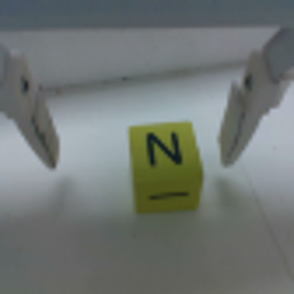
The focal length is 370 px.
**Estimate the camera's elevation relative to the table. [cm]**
18.0

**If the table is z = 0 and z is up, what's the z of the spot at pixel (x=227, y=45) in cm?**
1.8

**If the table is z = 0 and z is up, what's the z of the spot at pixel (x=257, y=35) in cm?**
2.3

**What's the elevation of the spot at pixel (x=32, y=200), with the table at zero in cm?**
0.0

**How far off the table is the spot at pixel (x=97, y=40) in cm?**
3.5

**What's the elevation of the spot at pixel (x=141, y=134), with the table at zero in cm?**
3.3

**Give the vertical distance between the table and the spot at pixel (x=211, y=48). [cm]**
1.7

